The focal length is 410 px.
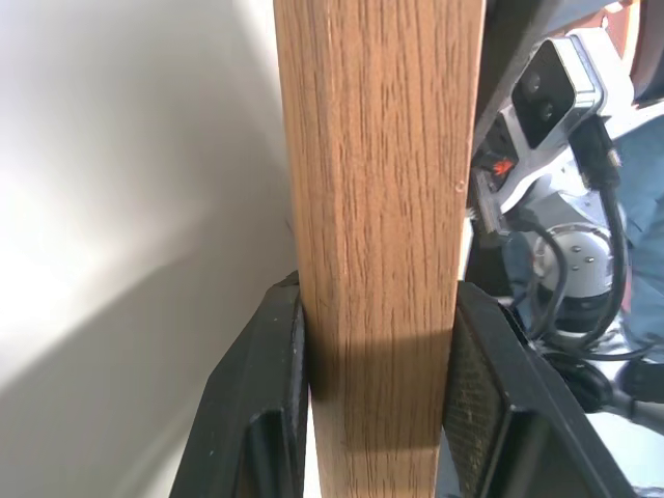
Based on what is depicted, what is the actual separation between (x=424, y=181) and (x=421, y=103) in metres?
0.012

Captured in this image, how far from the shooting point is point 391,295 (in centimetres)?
6.8

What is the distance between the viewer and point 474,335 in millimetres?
67

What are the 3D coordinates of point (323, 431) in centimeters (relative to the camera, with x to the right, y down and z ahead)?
(-0.2, 3.9, 8.8)

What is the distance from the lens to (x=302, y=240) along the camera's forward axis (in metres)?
0.073

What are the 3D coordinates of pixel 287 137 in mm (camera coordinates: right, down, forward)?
(-7, -19, 70)

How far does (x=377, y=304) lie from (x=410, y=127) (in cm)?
2.9

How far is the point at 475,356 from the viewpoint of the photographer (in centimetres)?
6.5

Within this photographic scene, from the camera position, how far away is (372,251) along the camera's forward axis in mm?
66

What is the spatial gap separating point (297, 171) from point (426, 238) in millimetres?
24

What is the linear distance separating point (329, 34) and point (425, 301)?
44 millimetres

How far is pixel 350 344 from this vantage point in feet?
0.234

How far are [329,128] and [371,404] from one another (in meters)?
0.050

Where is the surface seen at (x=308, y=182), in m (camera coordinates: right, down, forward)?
(-0.004, -0.011, 0.067)

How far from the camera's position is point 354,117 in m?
0.061

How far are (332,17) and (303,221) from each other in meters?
0.031

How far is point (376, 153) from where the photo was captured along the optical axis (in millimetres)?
62

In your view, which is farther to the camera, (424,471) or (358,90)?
(424,471)

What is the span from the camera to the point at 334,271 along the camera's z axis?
6.7cm
